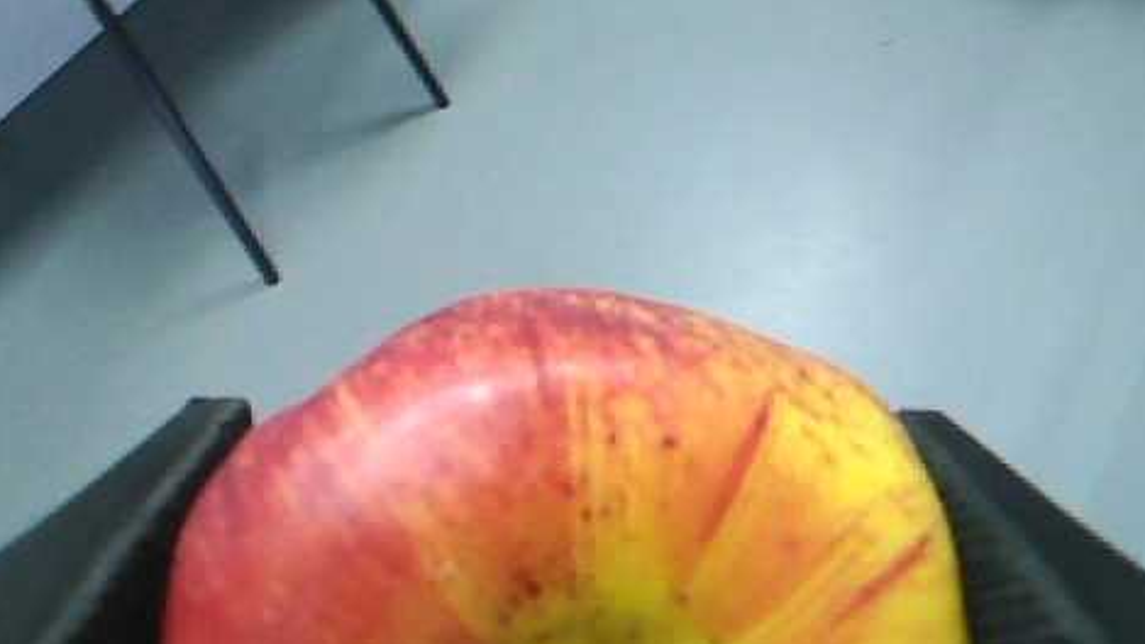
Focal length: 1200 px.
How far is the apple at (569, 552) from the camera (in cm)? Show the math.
Real size ≈ 6.4 cm
Opposite edges: (176, 552), (953, 552)
Size in pixels = 953 − 176 = 777 px
Depth = focal length × real size / size in pixels = 1200 × 6.4 / 777 = 9.9 cm
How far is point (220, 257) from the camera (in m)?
1.56
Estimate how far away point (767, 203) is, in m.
1.57
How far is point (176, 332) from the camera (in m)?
1.50
